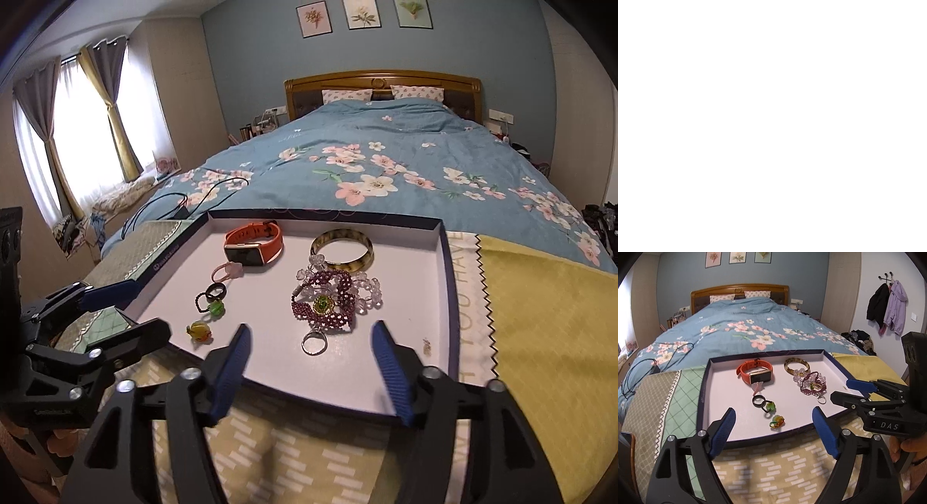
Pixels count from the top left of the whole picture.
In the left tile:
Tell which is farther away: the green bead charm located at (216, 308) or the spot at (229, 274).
As for the green bead charm located at (216, 308) and the spot at (229, 274), the farther away is the spot at (229, 274).
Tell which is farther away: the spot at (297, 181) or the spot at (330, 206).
As for the spot at (297, 181) and the spot at (330, 206), the farther away is the spot at (297, 181).
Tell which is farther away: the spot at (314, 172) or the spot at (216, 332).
As for the spot at (314, 172) and the spot at (216, 332), the farther away is the spot at (314, 172).
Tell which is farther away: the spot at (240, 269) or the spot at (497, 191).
As for the spot at (240, 269) and the spot at (497, 191), the farther away is the spot at (497, 191).
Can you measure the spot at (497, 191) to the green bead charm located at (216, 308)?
The 3D distance between the spot at (497, 191) and the green bead charm located at (216, 308) comes to 720 mm.
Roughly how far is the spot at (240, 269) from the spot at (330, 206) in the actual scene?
A straight line from the spot at (240, 269) to the spot at (330, 206) would be 263 mm long.
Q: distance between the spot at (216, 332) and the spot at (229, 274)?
The real-world distance between the spot at (216, 332) and the spot at (229, 274) is approximately 68 mm.
